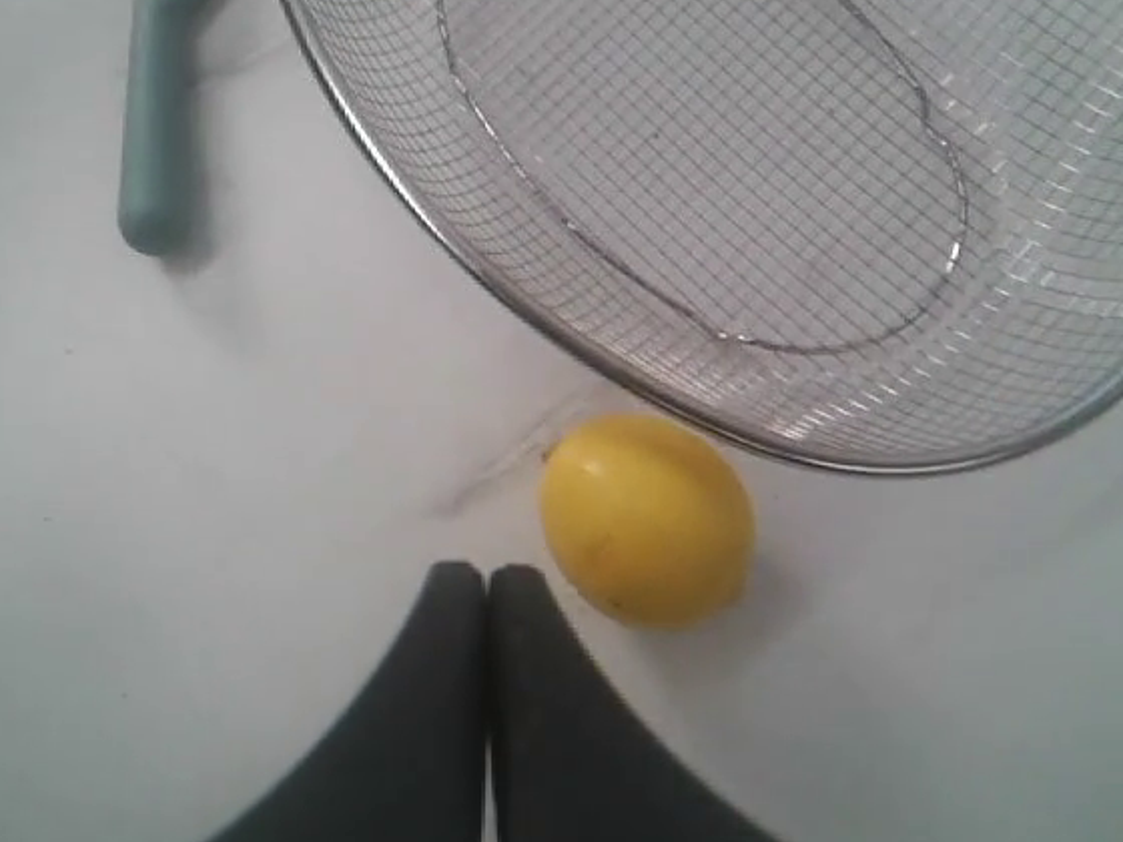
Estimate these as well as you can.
Operator: Considering only the image's vertical axis, to reach the peeler, which way does the lemon need to move?
Robot: Up
Operator: To put the lemon where the peeler is, should it go right or left in the photo?
Robot: Left
Operator: Does the lemon have a width smaller than 10 cm?
Robot: Yes
